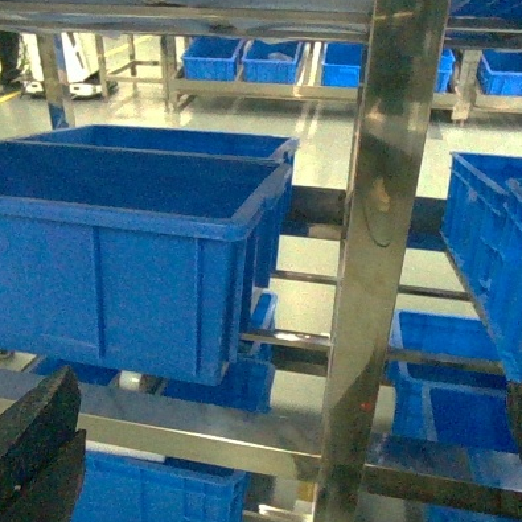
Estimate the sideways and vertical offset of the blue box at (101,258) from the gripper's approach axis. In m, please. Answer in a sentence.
To line the gripper up with the blue box at (101,258) in its own frame, it should move 0.15 m left and 0.18 m down.
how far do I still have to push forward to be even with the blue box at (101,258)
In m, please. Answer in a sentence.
The fingertips would come level with the blue box at (101,258) after a forward move of 0.35 m.
